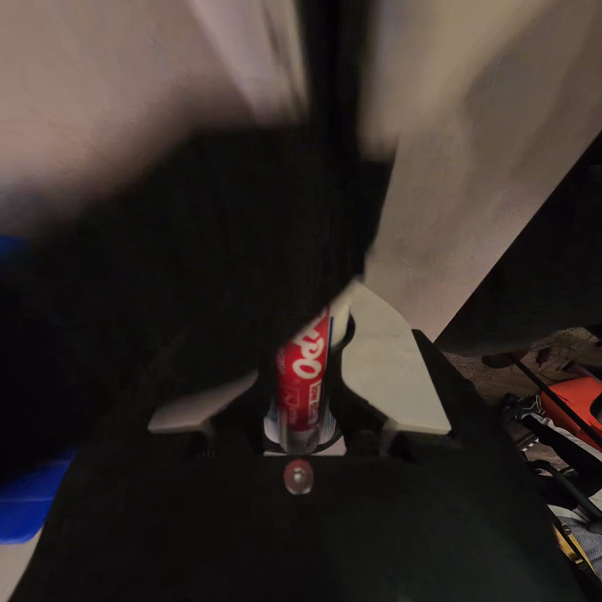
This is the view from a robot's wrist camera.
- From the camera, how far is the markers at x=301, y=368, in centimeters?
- 7.6 cm
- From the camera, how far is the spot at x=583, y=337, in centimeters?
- 136.9 cm
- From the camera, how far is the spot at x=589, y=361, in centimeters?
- 148.6 cm
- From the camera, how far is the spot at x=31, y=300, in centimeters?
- 17.4 cm
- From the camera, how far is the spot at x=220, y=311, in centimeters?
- 21.5 cm
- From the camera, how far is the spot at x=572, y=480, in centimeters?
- 122.3 cm
